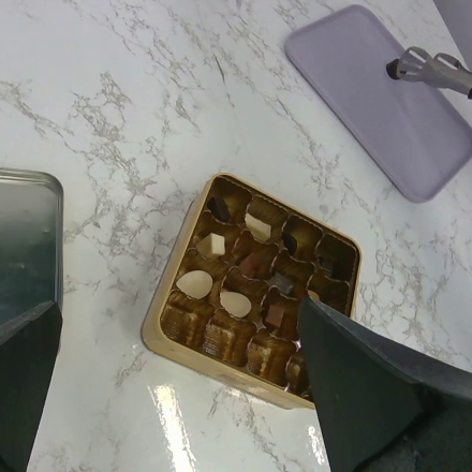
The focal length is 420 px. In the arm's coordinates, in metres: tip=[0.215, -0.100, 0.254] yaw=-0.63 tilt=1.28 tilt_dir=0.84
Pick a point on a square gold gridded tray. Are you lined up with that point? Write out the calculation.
Square gold gridded tray: pixel (253, 354)
Going straight down, the gripper lands at: (93, 380)
Offset right in the image ≈ 0.146 m
Offset up in the image ≈ 0.027 m
Image right, in the arm's axes = (cos(yaw), sin(yaw)) = (cos(-0.63), sin(-0.63)) = (0.808, -0.589)
Image up, in the arm's axes = (-sin(yaw), cos(yaw)) = (0.589, 0.808)
Move = offset right × image right + offset up × image up = 0.146 × (0.808, -0.589) + 0.027 × (0.589, 0.808) = (0.134, -0.064) m
Goal = tip + move = (0.215, -0.100) + (0.134, -0.064) = (0.349, -0.164) m
Length of the move = √(0.134² + (-0.064)²) = 0.148 m
Lined up (within 0.02 m)? 0.148 ≥ 0.02, so no
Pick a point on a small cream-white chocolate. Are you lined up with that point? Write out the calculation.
Small cream-white chocolate: pixel (260, 230)
Going straight down, the gripper lands at: (93, 380)
Offset right in the image ≈ 0.158 m
Offset up in the image ≈ 0.156 m
Image right, in the arm's axes = (cos(yaw), sin(yaw)) = (cos(-0.63), sin(-0.63)) = (0.808, -0.589)
Image up, in the arm's axes = (-sin(yaw), cos(yaw)) = (0.589, 0.808)
Move = offset right × image right + offset up × image up = 0.158 × (0.808, -0.589) + 0.156 × (0.589, 0.808) = (0.220, 0.033) m
Goal = tip + move = (0.215, -0.100) + (0.220, 0.033) = (0.435, -0.067) m
Length of the move = √(0.220² + 0.033²) = 0.222 m
Lined up (within 0.02 m)? 0.222 ≥ 0.02, so no
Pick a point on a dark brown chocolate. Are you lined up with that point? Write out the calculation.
Dark brown chocolate: pixel (217, 206)
Going straight down, the gripper lands at: (93, 380)
Offset right in the image ≈ 0.105 m
Offset up in the image ≈ 0.170 m
Image right, in the arm's axes = (cos(yaw), sin(yaw)) = (cos(-0.63), sin(-0.63)) = (0.808, -0.589)
Image up, in the arm's axes = (-sin(yaw), cos(yaw)) = (0.589, 0.808)
Move = offset right × image right + offset up × image up = 0.105 × (0.808, -0.589) + 0.170 × (0.589, 0.808) = (0.185, 0.076) m
Goal = tip + move = (0.215, -0.100) + (0.185, 0.076) = (0.400, -0.024) m
Length of the move = √(0.185² + 0.076²) = 0.200 m
Lined up (within 0.02 m)? 0.200 ≥ 0.02, so no
